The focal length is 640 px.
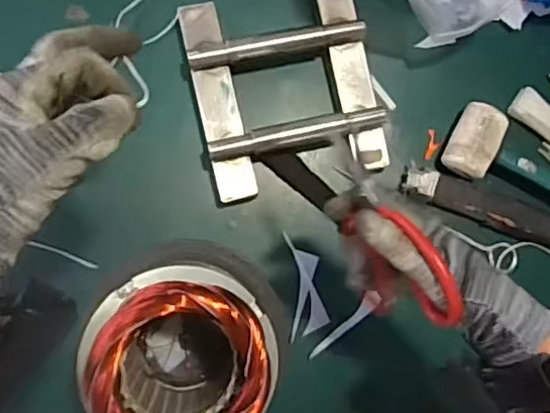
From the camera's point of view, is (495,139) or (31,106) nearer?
(31,106)

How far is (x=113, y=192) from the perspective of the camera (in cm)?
63.0

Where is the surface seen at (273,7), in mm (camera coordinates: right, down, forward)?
(0, -209, 664)

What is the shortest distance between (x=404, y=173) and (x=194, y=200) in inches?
8.56

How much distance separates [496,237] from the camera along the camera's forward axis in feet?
2.136

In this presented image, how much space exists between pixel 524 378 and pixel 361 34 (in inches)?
14.26

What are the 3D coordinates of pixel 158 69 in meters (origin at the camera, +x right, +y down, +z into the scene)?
(-0.114, -0.136, 0.633)

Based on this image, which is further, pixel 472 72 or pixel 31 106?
pixel 472 72

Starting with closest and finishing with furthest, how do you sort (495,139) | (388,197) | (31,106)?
(31,106) < (388,197) < (495,139)

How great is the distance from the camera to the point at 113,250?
24.74 inches

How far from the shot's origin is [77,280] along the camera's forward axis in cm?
61.5

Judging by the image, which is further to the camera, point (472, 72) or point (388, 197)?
point (472, 72)

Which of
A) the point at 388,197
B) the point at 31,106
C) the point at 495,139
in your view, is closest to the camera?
the point at 31,106

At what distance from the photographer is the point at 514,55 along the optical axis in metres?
0.665

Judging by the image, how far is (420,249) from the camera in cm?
40.3

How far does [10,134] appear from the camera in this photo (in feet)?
0.988

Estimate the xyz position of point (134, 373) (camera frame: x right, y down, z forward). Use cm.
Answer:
(-12.3, 14.7, 57.3)

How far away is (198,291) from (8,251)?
0.186 metres

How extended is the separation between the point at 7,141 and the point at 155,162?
0.343 meters

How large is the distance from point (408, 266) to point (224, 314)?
14.9 centimetres

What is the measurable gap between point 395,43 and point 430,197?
17.3 centimetres

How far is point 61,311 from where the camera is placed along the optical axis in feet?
1.176

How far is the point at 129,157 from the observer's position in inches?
24.96
